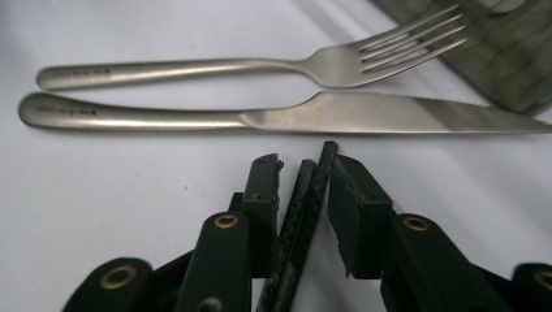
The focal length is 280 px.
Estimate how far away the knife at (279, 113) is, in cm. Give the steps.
Actual size: about 21.5 cm
Edges: (18, 113), (509, 113)
Size in the image = 509 - 18 = 491 px
Distance = focal length * actual size / size in the image = 280 * 21.5 / 491 = 12.3 cm
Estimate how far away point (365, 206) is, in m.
0.070
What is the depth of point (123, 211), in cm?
11.7
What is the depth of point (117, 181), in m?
0.122
